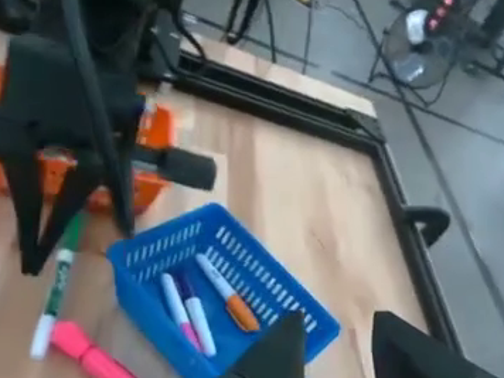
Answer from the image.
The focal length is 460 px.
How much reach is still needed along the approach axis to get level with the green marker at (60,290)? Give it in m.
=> ~0.205 m.
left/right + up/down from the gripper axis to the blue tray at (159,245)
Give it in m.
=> Left: 0.115 m, down: 0.067 m.
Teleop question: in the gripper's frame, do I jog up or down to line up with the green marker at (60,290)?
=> Down.
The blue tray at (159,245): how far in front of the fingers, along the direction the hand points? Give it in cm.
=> ~23.5 cm.
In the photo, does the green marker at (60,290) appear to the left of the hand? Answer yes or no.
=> Yes.
